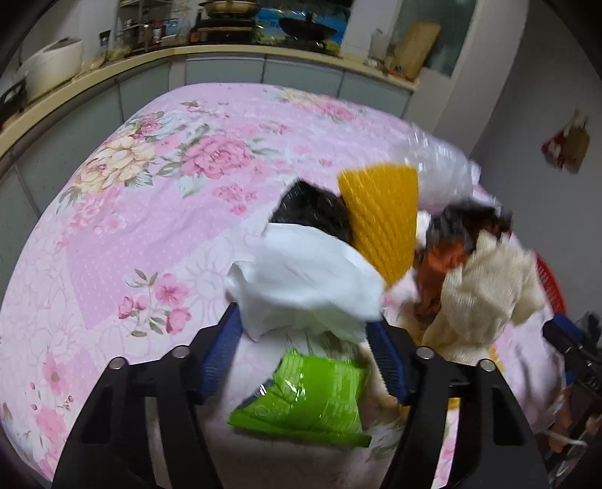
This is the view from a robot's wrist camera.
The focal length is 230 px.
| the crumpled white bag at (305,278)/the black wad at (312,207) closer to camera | the crumpled white bag |
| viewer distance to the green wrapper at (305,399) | 0.081 m |
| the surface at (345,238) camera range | 0.128 m |
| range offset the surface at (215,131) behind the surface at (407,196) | 0.107 m |
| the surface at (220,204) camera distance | 0.174 m |
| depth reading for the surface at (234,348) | 0.101 m |
